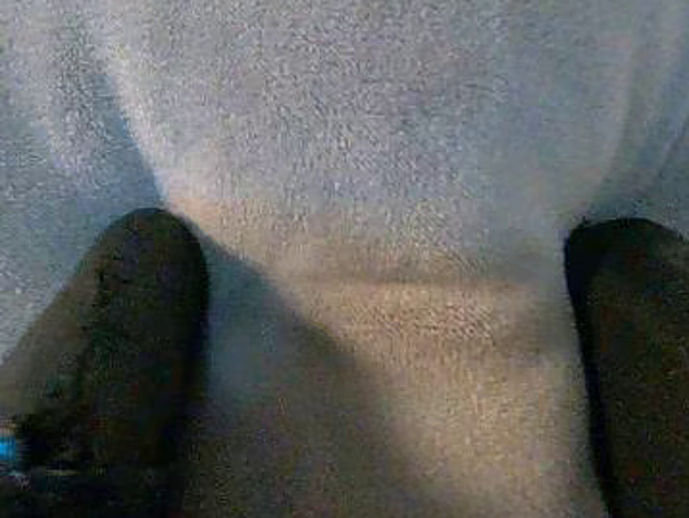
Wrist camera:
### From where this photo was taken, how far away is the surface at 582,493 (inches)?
3.2 inches.

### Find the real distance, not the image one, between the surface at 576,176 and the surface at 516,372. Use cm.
2.2 centimeters.

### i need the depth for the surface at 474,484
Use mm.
81 millimeters.

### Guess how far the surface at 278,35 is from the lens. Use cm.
7.8 centimeters.

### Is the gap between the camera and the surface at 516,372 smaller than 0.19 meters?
Yep.

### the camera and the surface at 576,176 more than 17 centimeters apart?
Nope.

